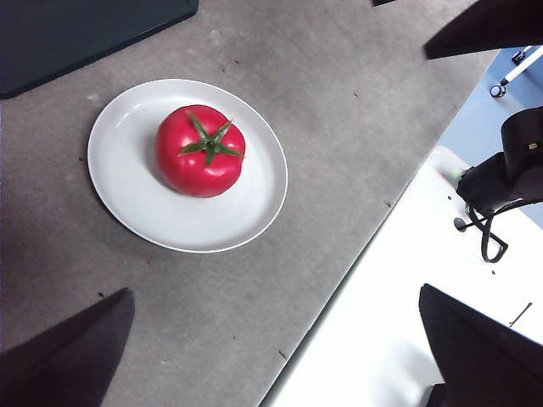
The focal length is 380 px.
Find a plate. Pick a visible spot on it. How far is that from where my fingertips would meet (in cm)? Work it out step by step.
Where the fingertips would meet: pixel (280, 296), depth ~ 12.3 cm
Plate: pixel (176, 220), depth ~ 35.0 cm
Ahead = object depth - fingertip depth = 35.0 - 12.3 = 22.7 cm
Right of the fingertips ~ -9.3 cm
Down from the fingertips ~ -1.4 cm
Distance = sqrt(ahead**2 + right**2 + down**2) = sqrt(22.7**2 + (-9.3)**2 + (-1.4)**2) = 24.6 cm
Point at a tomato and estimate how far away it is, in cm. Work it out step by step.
Pixel: (198, 146)
Edges: (190, 195), (207, 106)
Span in pixels = sqrt((207 - 190)**2 + (195 - 106)**2) = 91 px
Real span ~ 8.2 cm
Distance = focal length * real span / span in pixels = 380 * 8.2 / 91 = 34.2 cm
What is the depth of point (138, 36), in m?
0.416
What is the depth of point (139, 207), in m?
0.341
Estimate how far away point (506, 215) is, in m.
0.540
